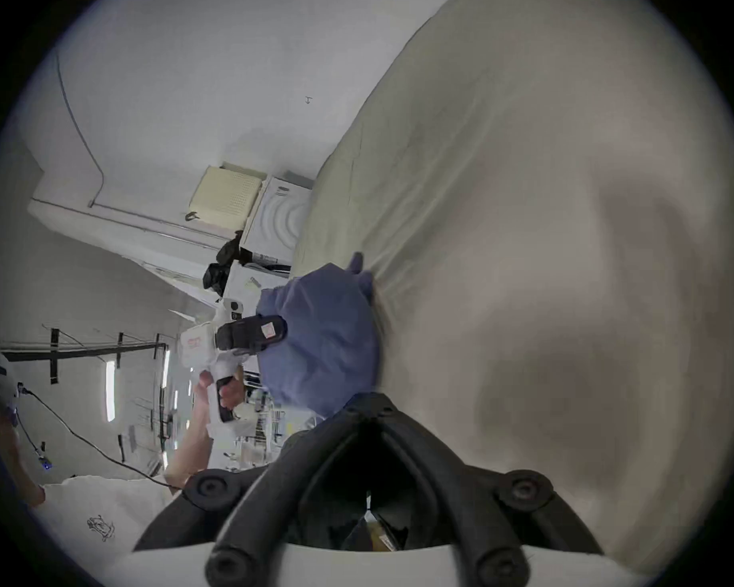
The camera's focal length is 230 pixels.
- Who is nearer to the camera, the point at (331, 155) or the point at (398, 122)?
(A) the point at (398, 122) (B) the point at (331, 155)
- (A)
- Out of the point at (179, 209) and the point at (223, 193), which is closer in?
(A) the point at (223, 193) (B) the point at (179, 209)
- (A)
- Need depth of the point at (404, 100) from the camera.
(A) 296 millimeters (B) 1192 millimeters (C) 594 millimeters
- (A)
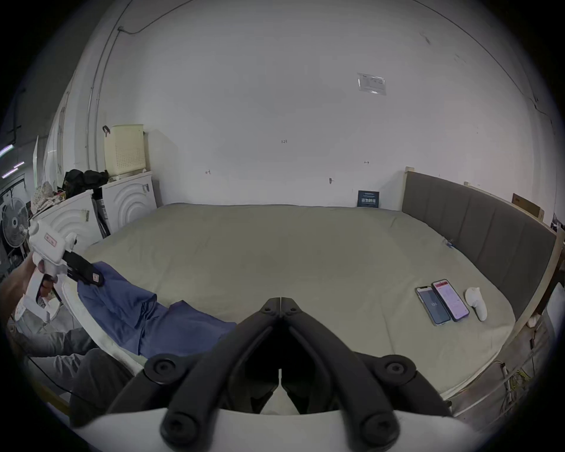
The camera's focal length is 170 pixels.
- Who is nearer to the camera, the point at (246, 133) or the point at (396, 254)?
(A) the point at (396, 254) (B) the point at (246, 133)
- (A)
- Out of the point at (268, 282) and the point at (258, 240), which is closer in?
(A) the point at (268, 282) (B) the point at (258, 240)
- (A)
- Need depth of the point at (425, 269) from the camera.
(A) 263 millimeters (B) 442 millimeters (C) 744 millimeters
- (B)
